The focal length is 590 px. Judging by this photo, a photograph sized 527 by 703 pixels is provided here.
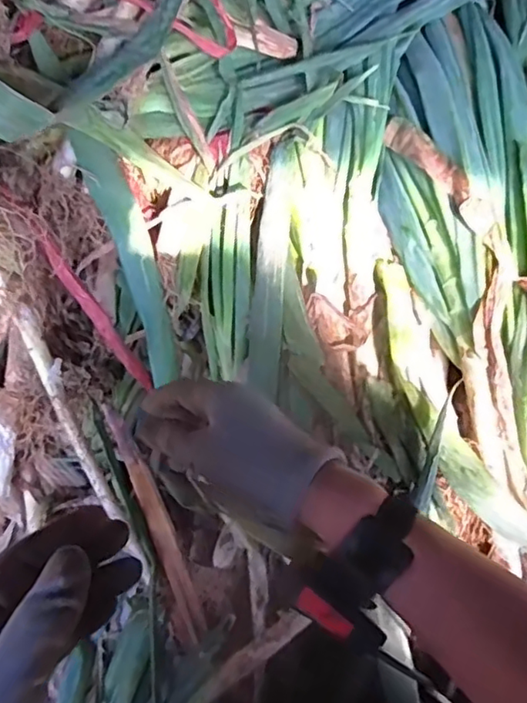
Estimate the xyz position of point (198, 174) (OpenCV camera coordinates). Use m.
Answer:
(-0.068, -0.186, 0.620)

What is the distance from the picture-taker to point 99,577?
12.63 inches

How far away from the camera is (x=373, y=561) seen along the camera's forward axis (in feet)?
1.145

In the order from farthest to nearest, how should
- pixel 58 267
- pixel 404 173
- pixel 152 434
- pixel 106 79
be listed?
pixel 404 173, pixel 58 267, pixel 106 79, pixel 152 434

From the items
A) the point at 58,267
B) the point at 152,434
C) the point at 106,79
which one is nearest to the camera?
the point at 152,434

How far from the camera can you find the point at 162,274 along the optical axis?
0.578 m

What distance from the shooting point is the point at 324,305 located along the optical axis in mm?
631

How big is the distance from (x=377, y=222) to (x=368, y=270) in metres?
0.066

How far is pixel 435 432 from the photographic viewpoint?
1.768 feet

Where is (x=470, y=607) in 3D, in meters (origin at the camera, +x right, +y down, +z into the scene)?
(0.122, 0.151, 0.354)

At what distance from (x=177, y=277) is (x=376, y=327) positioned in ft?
0.696

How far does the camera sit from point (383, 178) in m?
0.658

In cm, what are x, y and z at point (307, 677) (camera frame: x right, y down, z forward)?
(4.5, 33.5, 62.1)

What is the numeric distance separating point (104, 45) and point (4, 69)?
0.325 feet

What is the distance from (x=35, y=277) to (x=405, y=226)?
0.391 metres

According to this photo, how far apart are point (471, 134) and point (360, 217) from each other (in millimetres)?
146

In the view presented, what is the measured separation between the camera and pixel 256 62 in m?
0.653

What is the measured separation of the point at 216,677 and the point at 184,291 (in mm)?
390

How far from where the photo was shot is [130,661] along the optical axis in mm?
639

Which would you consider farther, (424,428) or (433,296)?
(433,296)

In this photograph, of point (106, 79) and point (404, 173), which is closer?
point (106, 79)

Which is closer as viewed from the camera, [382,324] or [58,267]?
[58,267]

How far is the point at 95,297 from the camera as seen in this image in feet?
1.935
